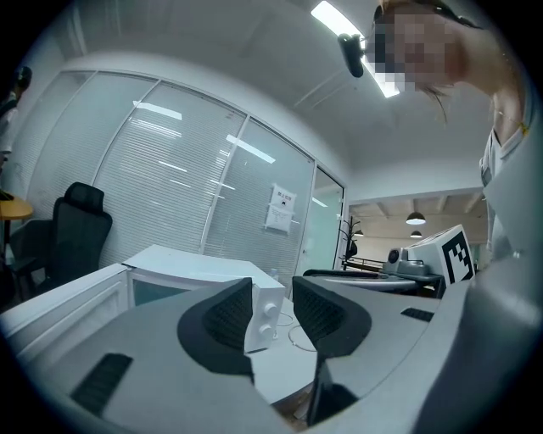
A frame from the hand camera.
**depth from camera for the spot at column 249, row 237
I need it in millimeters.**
about 1155 millimeters

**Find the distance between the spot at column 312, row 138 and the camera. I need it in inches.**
about 66.9 inches

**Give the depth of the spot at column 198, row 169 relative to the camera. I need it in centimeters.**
about 93.0 centimeters

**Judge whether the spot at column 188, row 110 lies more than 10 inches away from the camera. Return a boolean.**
true

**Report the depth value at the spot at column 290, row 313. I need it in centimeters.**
about 59.0 centimeters

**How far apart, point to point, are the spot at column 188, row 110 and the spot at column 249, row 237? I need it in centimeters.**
about 133.8 centimeters

